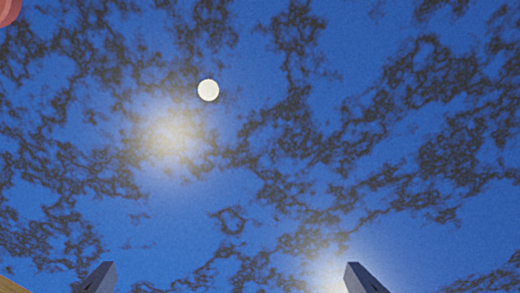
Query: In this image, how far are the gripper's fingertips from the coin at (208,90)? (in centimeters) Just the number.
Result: 27.2
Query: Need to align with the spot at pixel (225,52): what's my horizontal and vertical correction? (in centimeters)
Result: 0.4 left and 6.3 up
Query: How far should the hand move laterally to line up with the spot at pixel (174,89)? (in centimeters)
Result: 6.6 left
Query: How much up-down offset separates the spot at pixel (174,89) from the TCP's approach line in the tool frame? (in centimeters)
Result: 2.1 up
